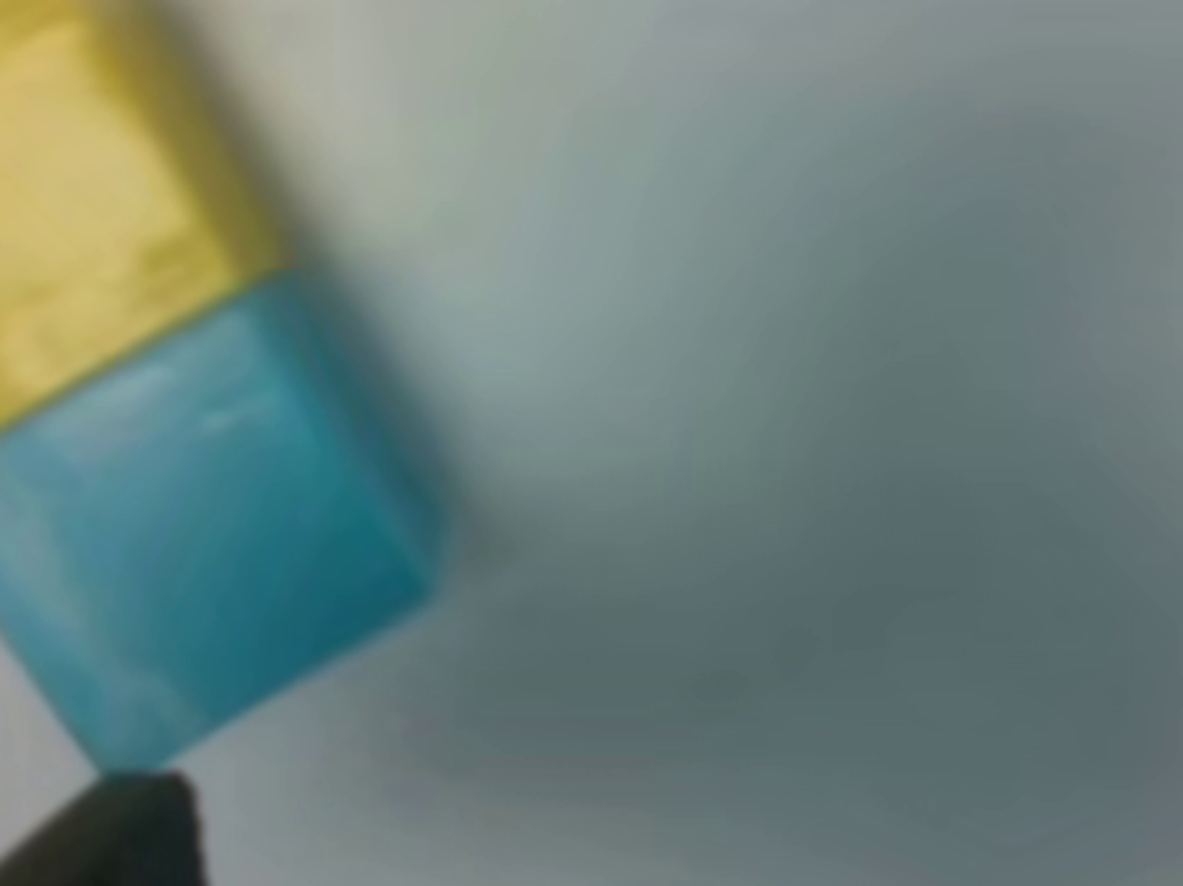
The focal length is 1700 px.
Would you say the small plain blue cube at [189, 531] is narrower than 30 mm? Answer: No.
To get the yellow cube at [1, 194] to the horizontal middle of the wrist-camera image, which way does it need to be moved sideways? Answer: Right.
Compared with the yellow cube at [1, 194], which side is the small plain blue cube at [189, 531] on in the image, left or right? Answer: Right.
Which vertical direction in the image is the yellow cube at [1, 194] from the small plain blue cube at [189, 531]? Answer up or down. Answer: Up.
